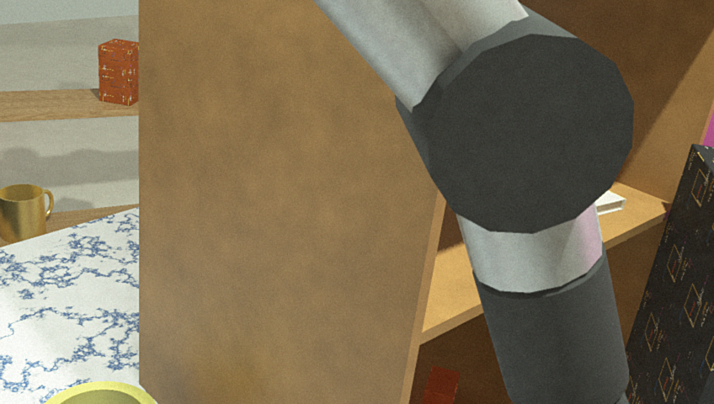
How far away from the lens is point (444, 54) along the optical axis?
0.25m

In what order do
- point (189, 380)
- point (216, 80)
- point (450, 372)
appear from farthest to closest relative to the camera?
point (450, 372) → point (189, 380) → point (216, 80)

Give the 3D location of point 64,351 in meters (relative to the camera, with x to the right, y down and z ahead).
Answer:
(-0.297, 0.152, 0.754)

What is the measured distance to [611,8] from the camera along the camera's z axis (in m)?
0.68

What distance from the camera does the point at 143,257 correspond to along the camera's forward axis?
658 millimetres

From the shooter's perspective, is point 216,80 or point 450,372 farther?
point 450,372

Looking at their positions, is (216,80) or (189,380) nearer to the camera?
(216,80)

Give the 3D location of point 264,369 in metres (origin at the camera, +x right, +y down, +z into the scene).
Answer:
(-0.069, 0.125, 0.552)

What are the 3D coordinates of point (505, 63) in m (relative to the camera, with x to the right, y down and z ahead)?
(0.048, -0.045, 0.241)

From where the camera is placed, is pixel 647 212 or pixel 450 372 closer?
pixel 647 212

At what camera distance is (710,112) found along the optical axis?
25.10 inches

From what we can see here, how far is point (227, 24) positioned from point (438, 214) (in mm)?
204

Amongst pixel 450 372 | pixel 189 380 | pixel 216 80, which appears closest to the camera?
pixel 216 80

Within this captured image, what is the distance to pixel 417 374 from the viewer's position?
77.4cm

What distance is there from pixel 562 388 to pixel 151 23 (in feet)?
1.34

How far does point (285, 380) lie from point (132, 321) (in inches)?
13.36

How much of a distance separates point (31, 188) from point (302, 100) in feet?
4.38

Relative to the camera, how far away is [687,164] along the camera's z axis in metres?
0.63

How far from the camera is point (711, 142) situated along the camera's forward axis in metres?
0.80

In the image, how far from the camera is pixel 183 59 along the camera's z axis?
1.781 ft

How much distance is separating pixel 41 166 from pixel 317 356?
8.050 feet

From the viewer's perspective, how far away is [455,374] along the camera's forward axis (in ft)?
2.44

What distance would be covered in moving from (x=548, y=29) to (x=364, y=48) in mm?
63
